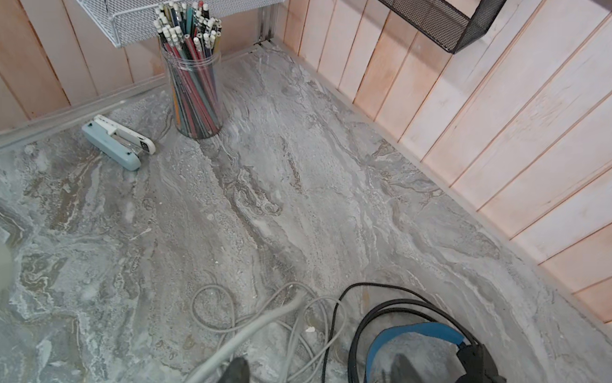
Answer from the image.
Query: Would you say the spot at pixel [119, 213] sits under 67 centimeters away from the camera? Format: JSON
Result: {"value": true}
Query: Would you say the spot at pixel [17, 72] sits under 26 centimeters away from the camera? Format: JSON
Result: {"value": false}
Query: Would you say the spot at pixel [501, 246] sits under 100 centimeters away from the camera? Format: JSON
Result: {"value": true}
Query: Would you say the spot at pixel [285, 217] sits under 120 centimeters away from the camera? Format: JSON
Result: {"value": true}
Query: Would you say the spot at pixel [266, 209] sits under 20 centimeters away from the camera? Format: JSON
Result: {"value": false}
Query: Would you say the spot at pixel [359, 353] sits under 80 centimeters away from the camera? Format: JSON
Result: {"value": true}
